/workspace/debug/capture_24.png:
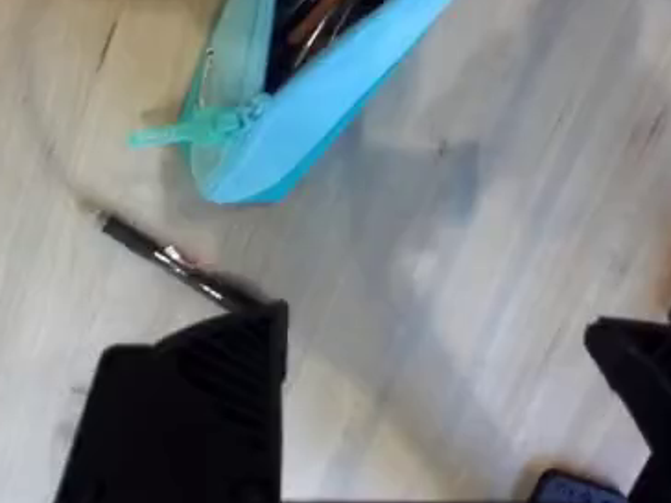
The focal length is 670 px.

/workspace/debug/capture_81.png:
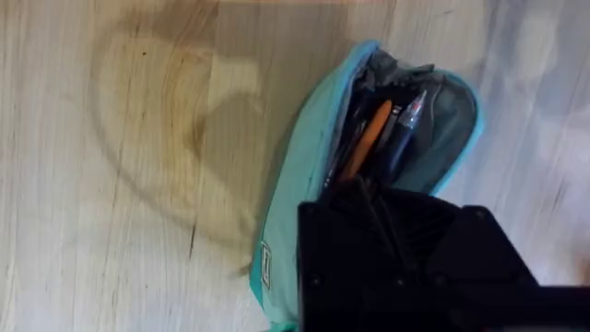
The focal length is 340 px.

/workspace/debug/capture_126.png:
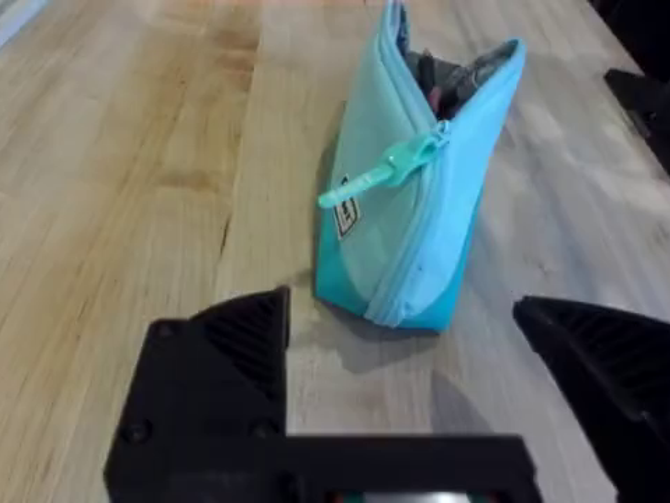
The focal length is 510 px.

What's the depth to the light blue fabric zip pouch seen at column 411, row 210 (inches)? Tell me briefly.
9.2 inches, roughly.

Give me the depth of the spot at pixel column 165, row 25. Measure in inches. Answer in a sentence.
It's roughly 16.7 inches from the lens.

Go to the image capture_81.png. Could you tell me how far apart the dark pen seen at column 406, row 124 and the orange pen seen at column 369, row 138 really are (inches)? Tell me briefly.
Roughly 1.1 inches in a straight line.

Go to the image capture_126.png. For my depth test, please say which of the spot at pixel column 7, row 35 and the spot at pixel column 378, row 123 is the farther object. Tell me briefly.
The spot at pixel column 7, row 35.

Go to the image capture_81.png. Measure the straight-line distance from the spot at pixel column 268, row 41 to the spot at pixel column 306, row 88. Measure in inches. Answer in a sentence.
I get 1.9 inches.

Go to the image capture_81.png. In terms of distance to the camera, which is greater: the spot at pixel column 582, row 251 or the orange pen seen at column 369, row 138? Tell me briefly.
Farther: the spot at pixel column 582, row 251

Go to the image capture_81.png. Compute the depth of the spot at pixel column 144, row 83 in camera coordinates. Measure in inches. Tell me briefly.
Around 10.3 inches.

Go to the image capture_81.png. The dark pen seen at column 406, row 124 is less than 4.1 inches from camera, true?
no

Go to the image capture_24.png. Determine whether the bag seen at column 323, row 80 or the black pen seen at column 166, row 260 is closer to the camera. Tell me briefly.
the bag

